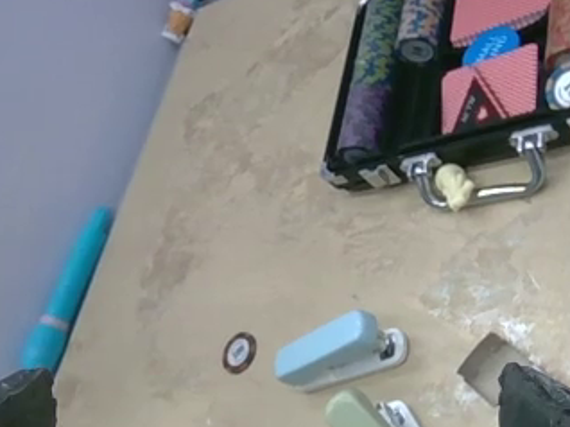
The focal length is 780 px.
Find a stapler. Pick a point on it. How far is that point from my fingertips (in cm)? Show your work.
Where the fingertips would meet: at (267, 423), depth ≈ 14.8 cm
Stapler: at (345, 350), depth ≈ 57.3 cm
Ahead = object depth − fingertip depth = 57.3 − 14.8 = 42.5 cm
Right of the fingertips ≈ 5.1 cm
Down from the fingertips ≈ 2.2 cm
Total distance = √(ahead² + right² + down²) = √(42.5² + 5.1² + 2.2²) = 42.9 cm
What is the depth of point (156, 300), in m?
0.84
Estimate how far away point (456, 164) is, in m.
0.61
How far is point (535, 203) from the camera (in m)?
0.57
